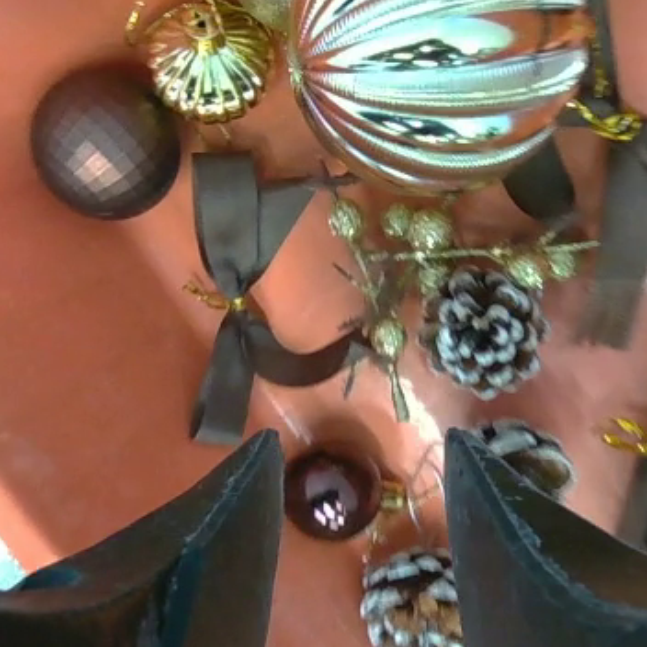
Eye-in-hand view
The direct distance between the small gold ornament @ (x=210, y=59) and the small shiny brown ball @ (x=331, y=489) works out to 14.6 cm.
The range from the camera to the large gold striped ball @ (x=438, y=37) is 16.2 cm.
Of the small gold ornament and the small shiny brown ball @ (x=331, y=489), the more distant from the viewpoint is the small shiny brown ball.
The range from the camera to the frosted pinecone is 25.3 cm.
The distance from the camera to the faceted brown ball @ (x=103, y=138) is 22.1 cm.
